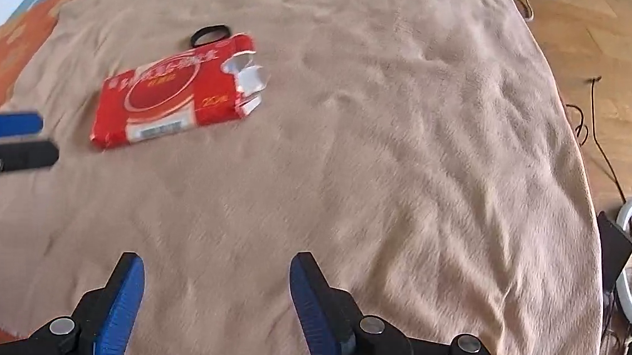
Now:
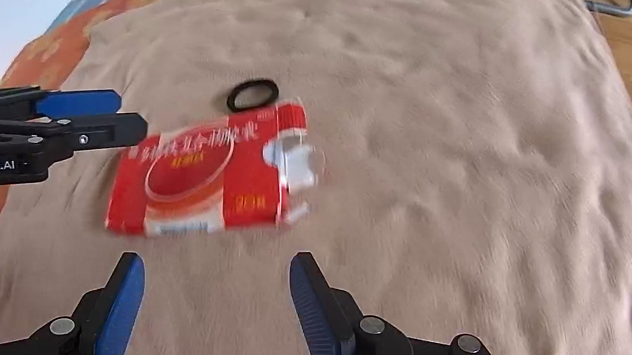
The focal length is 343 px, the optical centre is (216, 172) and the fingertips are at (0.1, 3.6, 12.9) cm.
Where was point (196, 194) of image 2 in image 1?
[170, 101]
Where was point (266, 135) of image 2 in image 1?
[224, 56]
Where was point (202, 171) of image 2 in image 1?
[174, 86]
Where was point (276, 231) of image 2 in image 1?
[236, 122]
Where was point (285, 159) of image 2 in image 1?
[238, 75]
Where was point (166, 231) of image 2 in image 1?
[146, 133]
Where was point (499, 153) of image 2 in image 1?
[407, 59]
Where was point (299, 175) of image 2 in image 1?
[251, 84]
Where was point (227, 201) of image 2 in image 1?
[196, 102]
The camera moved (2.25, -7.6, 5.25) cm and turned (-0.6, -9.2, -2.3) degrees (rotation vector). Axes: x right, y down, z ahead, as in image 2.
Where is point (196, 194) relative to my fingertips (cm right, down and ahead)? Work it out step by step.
In image 1: (170, 101)
Lens distortion: small
Corrected for the turn = (170, 101) rotated by (0.6, 9.2, 2.3) degrees = (228, 97)
Parallax in y = 97 − 194 = -97 px
Pixels from centre = 97 − 172 = -75 px
Depth = (focal length × move down − pixels from centre × move ahead) ÷ parallax = (343 × (-7.6) − (-75) × 5.25) ÷ (-97) = (-2606.8 − (-393.75)) ÷ (-97) = -2213.05 ÷ (-97) = 22.8 cm
Right of the camera = (x − centre x) × depth ÷ focal length = (196 − 216) × 22.8 ÷ 343 = -1.3 cm
Down from the camera = (y − centre y) × depth ÷ focal length = (194 − 172) × 22.8 ÷ 343 = 1.5 cm
From the fingertips = (right, down, depth) − fingertips = (-1.3, 1.5, 22.8) − (0.1, 3.6, 12.9) = (-1.4, -2.1, 9.9) cm
Would closing now pinch that exact spot? no
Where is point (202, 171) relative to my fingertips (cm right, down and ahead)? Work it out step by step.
In image 1: (174, 86)
Lens distortion: small
Corrected for the turn = (174, 86) rotated by (0.6, 9.2, 2.3) degrees = (233, 82)
Parallax in y = 82 − 171 = -89 px
Pixels from centre = 82 − 172 = -90 px
Depth = (focal length × move down − pixels from centre × move ahead) ÷ parallax = (343 × (-7.6) − (-90) × 5.25) ÷ (-89) = (-2606.8 − (-472.5)) ÷ (-89) = -2134.3 ÷ (-89) = 24.0 cm
Right of the camera = (x − centre x) × depth ÷ focal length = (202 − 216) × 24.0 ÷ 343 = -1.0 cm
Down from the camera = (y − centre y) × depth ÷ focal length = (171 − 172) × 24.0 ÷ 343 = -0.1 cm
From the fingertips = (right, down, depth) − fingertips = (-1.0, -0.1, 24.0) − (0.1, 3.6, 12.9) = (-1.1, -3.7, 11.1) cm
Would closing now pinch that exact spot? no
